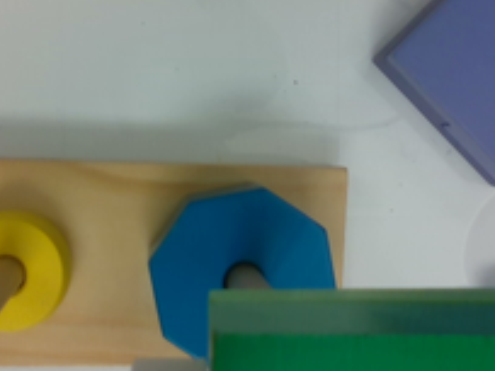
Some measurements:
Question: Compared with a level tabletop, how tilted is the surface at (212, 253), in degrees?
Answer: 1

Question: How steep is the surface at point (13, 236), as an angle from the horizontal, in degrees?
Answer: 4

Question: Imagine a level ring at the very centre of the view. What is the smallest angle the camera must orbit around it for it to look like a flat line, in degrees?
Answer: 81

